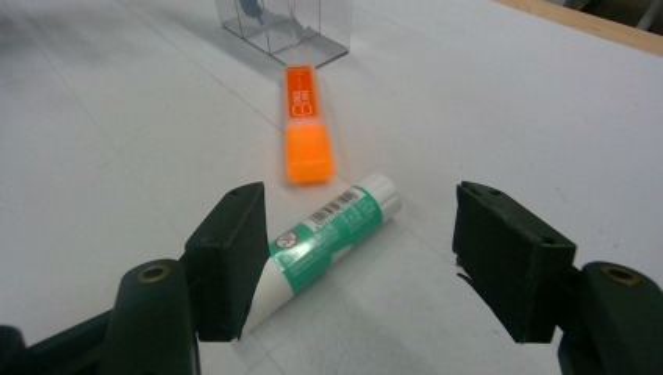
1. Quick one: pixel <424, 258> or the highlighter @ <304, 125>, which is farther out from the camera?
My answer is the highlighter @ <304, 125>.
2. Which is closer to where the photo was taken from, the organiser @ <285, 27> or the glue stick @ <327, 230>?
The glue stick, I think.
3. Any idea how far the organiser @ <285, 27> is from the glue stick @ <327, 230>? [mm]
My estimate is 176 mm.
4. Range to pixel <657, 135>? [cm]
Close to 22.9 cm.
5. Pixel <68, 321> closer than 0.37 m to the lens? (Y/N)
Y
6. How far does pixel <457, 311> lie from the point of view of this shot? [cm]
15.4 cm, roughly.
